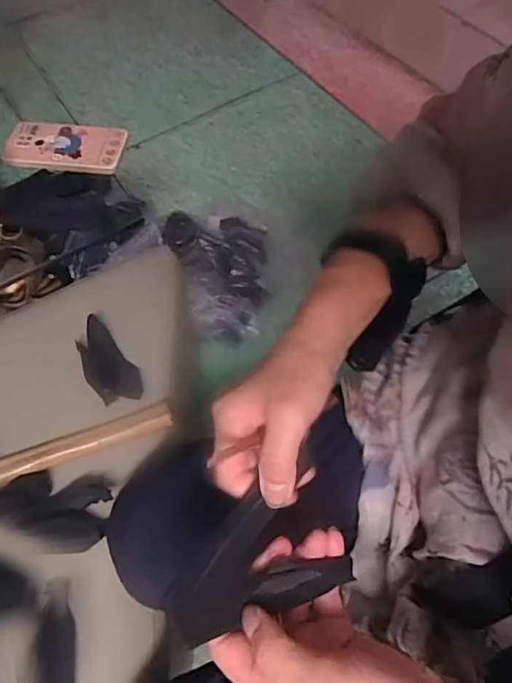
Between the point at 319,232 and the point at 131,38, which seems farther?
the point at 131,38

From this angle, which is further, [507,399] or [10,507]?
[10,507]

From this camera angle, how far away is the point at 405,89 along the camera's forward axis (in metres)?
1.460

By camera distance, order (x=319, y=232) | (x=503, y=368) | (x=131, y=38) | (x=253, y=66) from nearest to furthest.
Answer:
(x=503, y=368) → (x=319, y=232) → (x=253, y=66) → (x=131, y=38)

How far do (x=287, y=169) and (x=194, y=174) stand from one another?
0.730 ft

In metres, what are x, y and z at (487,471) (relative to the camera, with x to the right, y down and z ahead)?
(0.144, 0.082, 0.357)

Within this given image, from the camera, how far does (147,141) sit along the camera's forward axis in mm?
1341

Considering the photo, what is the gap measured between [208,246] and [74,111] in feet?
2.512

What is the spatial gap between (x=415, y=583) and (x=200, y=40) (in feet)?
5.321

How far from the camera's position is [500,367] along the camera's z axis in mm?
351

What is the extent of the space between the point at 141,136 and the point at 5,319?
34.65 inches

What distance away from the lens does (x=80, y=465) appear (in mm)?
532

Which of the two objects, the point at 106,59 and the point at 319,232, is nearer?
the point at 319,232

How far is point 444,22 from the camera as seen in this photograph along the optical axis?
1386 mm

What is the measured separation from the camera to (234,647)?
293 millimetres

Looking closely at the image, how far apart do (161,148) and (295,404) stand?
1172mm

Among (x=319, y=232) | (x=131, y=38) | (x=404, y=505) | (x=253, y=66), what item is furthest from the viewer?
(x=131, y=38)

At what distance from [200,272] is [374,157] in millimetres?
611

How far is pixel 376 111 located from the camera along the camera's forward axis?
4.789ft

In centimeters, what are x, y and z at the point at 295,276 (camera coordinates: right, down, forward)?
(7.0, -12.6, 105.0)

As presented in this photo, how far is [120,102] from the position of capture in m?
1.444

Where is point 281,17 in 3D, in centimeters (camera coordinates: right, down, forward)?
(6.8, -96.6, 162.2)

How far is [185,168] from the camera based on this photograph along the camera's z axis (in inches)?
51.20
